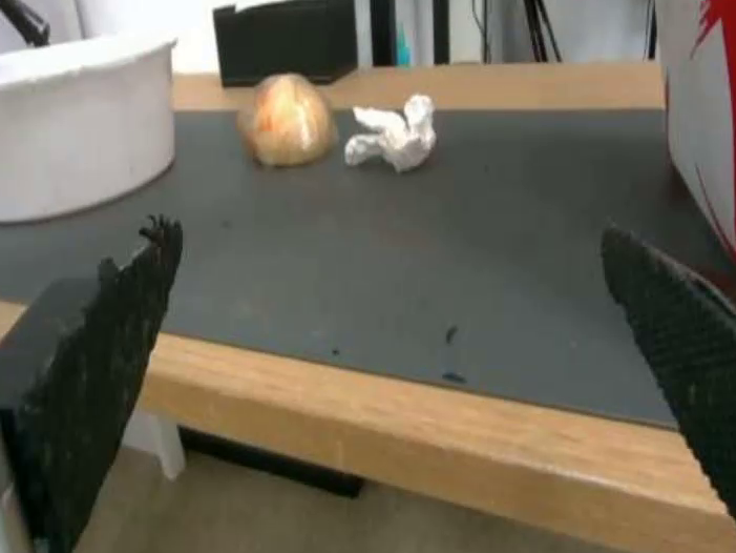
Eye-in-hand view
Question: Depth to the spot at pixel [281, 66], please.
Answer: Looking through the camera, the spot at pixel [281, 66] is about 32.7 inches away.

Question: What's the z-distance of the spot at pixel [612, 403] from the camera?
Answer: The spot at pixel [612, 403] lies at roughly 8.8 inches from the camera.

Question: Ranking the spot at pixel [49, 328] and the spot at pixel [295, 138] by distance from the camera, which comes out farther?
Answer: Measured from the camera, the farther of the spot at pixel [49, 328] and the spot at pixel [295, 138] is the spot at pixel [295, 138].

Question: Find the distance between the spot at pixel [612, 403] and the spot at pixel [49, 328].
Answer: The distance from the spot at pixel [612, 403] to the spot at pixel [49, 328] is 8.4 inches.

